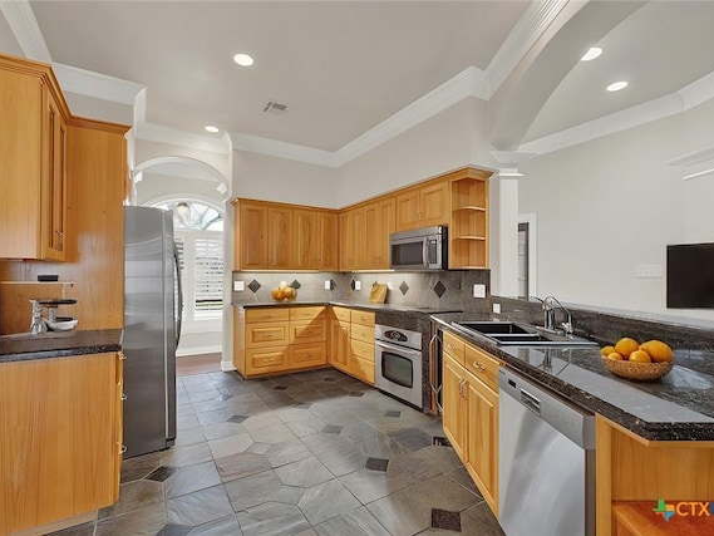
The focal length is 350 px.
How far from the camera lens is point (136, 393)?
8.39 feet

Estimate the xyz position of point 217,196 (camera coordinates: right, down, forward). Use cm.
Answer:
(-237, -122, 601)

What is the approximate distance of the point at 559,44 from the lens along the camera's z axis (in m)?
2.24

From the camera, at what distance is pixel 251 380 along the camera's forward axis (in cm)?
423

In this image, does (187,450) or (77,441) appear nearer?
(77,441)

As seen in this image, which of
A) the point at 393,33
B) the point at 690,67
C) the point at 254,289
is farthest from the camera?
the point at 254,289

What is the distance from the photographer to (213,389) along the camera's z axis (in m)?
3.93

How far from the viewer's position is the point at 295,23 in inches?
97.1

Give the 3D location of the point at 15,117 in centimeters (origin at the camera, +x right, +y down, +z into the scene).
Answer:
(-165, -73, 171)

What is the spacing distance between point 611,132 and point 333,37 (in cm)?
352

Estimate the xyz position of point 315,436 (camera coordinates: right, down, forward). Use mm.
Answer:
(-327, 1333, 2787)

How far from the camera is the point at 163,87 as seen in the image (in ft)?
11.0

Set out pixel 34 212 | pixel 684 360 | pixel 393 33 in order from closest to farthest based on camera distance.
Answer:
pixel 684 360
pixel 34 212
pixel 393 33

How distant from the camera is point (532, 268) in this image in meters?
4.94

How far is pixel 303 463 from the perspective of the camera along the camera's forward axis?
2391 mm

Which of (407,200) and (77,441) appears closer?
(77,441)

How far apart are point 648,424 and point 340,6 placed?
2671 millimetres

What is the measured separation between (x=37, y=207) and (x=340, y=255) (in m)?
3.73

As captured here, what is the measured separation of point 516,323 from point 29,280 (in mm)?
3310

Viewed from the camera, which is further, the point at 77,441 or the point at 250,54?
the point at 250,54

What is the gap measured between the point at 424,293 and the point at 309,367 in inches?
71.5

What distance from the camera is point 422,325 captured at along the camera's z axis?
10.7 ft

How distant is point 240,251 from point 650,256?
472 cm
